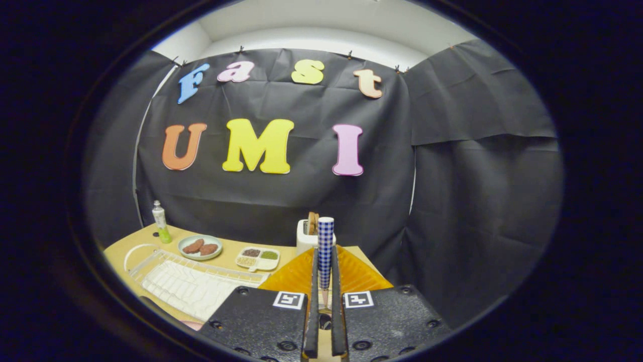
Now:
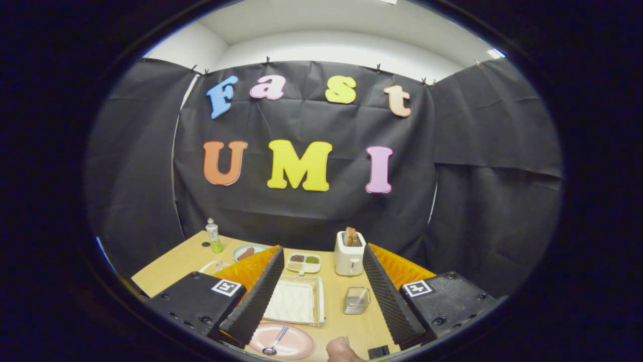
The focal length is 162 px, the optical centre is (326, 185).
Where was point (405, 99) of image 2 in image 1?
[376, 82]
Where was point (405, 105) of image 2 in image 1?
[376, 87]
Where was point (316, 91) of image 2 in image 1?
[283, 73]
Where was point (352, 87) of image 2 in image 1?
[320, 70]
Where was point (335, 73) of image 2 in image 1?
[304, 58]
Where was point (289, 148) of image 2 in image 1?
[247, 126]
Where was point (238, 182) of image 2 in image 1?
[194, 166]
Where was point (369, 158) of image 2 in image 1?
[336, 137]
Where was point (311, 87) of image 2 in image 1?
[278, 70]
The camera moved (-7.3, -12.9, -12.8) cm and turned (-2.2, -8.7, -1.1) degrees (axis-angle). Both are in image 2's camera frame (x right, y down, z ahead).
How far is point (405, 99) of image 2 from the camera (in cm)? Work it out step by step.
Match in image 1: (376, 82)
Lens distortion: too large to triangulate
Depth by eye ≈ 87.2 cm
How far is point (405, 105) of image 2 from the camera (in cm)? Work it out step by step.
Match in image 1: (376, 87)
Lens distortion: too large to triangulate
Depth by eye ≈ 87.5 cm
